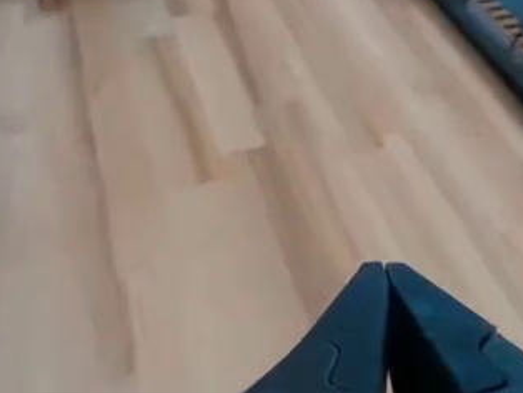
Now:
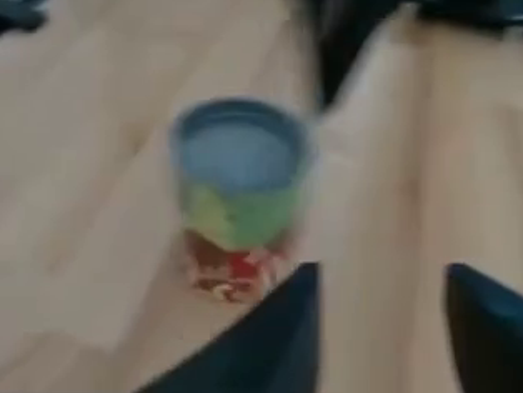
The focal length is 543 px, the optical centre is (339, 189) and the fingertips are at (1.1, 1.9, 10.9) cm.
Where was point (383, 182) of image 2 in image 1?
[62, 143]
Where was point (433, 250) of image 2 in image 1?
[115, 178]
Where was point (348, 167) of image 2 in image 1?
[29, 142]
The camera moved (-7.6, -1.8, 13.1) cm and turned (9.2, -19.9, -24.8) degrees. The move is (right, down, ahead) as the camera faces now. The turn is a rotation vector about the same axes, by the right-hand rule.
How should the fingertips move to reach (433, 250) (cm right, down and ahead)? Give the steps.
In image 1: (115, 178)
Lens distortion: small
Without the rotation = (115, 178) rotated by (-9.2, 19.9, 24.8) degrees = (315, 214)
Shift in x = 315 - 433 = -118 px
Pixels from centre = 315 - 339 = -24 px
Depth = (focal length * move right - pixels from centre * move ahead) / shift = (543 * (-7.6) - (-24) * 13.1) / (-118) = (-4126.8 - (-314.4)) / (-118) = -3812.4 / (-118) = 32.3 cm
Right of the camera = (x - centre x) * depth / focal length = (433 - 339) * 32.3 / 543 = 5.6 cm
Down from the camera = (y - centre y) * depth / focal length = (250 - 189) * 32.3 / 543 = 3.6 cm
Offset = (right, down, depth) - fingertips = (5.6, 3.6, 32.3) - (1.1, 1.9, 10.9) = (4.5, 1.7, 21.4) cm
Between the fingers? no
